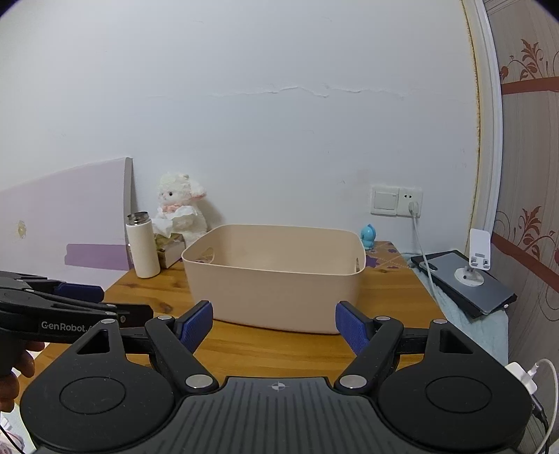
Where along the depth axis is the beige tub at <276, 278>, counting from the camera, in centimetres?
approx. 35.2 cm
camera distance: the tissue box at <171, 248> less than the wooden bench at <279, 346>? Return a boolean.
false
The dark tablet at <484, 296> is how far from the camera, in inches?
approx. 20.0 in
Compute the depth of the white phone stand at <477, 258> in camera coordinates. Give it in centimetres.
approx. 52.7 cm
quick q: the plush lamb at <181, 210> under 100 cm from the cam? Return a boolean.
true
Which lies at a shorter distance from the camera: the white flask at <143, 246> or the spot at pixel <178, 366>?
the spot at pixel <178, 366>
